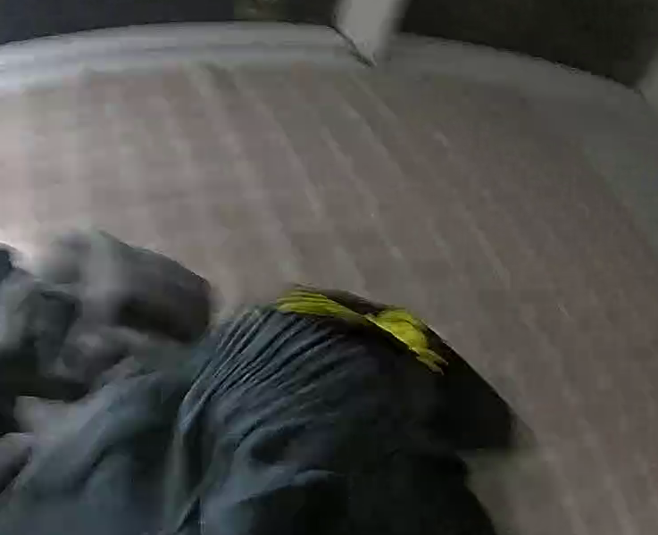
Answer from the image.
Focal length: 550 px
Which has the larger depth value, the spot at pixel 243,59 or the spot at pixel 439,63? the spot at pixel 439,63
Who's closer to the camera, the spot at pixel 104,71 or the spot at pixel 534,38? the spot at pixel 104,71
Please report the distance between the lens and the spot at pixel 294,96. 60.7 cm
